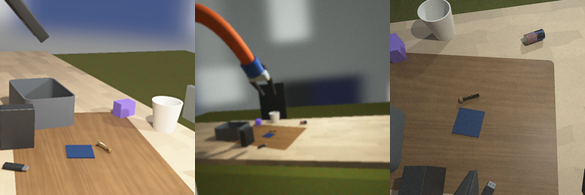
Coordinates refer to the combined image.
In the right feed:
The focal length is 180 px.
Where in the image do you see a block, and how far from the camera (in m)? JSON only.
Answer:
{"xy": [393, 48], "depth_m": 0.446}

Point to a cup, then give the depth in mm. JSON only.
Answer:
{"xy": [436, 13], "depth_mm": 475}

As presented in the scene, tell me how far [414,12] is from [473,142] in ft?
5.511

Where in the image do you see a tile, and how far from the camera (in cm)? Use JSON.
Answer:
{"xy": [468, 122], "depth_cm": 38.7}

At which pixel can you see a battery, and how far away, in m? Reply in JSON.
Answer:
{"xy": [534, 36], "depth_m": 0.432}

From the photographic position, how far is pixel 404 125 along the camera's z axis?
1.334ft

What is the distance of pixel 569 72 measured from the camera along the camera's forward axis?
40.6 centimetres

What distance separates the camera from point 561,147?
34.1 centimetres

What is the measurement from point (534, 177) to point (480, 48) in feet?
1.081

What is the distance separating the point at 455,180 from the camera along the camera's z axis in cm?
34.7

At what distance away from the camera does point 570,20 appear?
47.0cm

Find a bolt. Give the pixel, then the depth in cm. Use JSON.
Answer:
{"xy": [468, 97], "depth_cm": 40.4}

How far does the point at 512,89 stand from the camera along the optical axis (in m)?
0.408

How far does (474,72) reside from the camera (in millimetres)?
439

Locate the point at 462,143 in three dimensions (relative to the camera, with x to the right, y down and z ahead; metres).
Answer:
(-0.051, 0.094, 0.374)

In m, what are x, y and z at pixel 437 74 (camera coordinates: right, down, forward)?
(-0.118, -0.056, 0.449)

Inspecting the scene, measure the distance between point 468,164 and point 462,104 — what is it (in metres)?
0.129

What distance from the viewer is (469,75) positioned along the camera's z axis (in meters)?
0.437

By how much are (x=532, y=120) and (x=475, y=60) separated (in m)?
0.207

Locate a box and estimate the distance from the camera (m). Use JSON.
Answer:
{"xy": [422, 180], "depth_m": 0.271}
